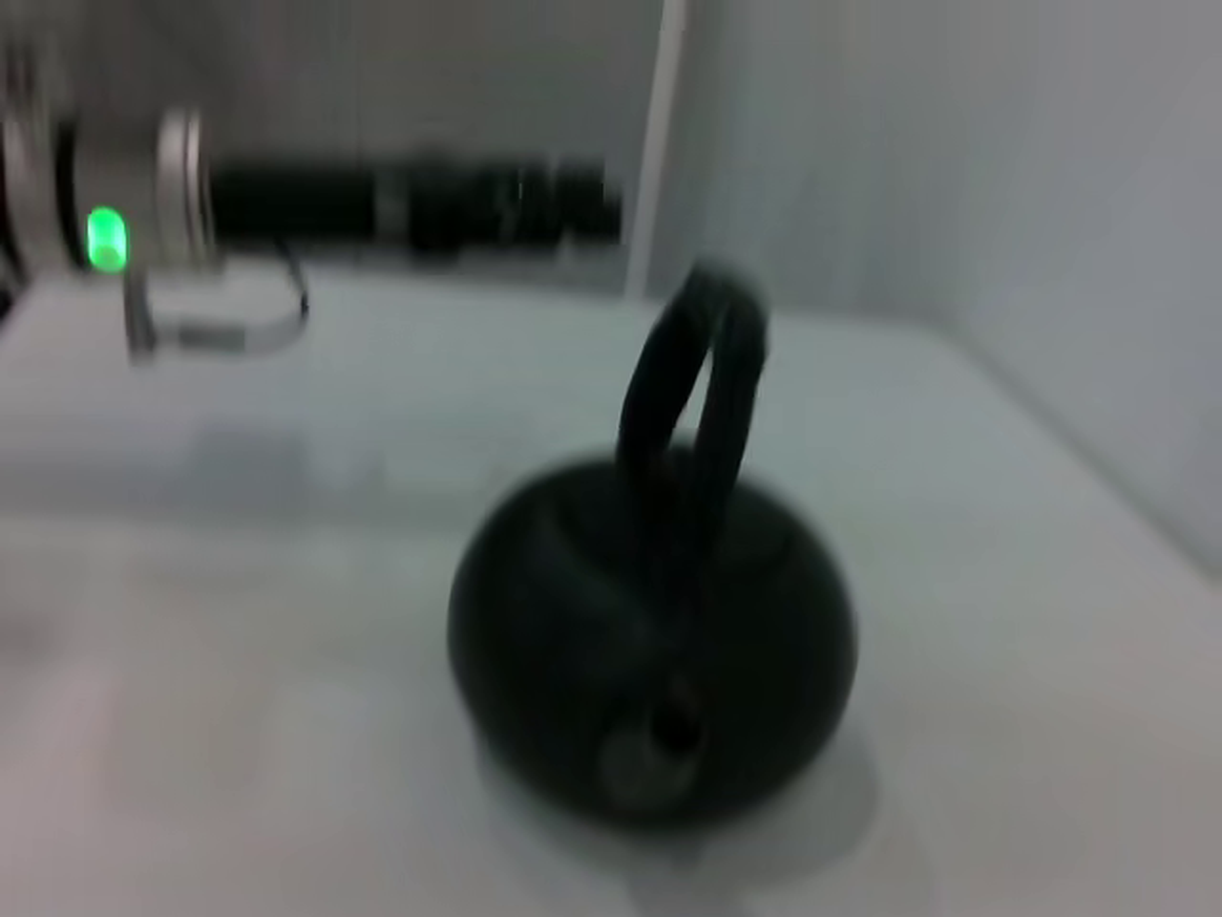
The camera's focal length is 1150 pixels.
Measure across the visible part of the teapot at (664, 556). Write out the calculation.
Actual size ≈ 11.4 cm
Edges: (558, 468), (845, 705)
Size in pixels = √((845 − 558)² + (705 − 468)²) = 372 px
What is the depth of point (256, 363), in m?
0.593
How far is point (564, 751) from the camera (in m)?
0.322
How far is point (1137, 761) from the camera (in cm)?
41.6
